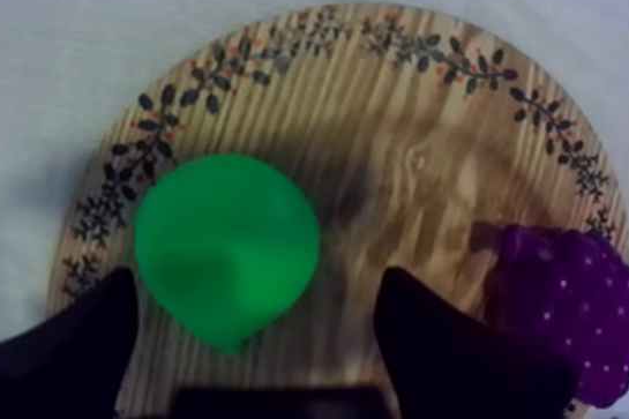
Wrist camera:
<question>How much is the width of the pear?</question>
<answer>0.066 m.</answer>
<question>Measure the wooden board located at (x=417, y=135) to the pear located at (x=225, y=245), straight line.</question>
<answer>0.113 m.</answer>
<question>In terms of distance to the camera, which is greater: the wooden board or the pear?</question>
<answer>The wooden board.</answer>
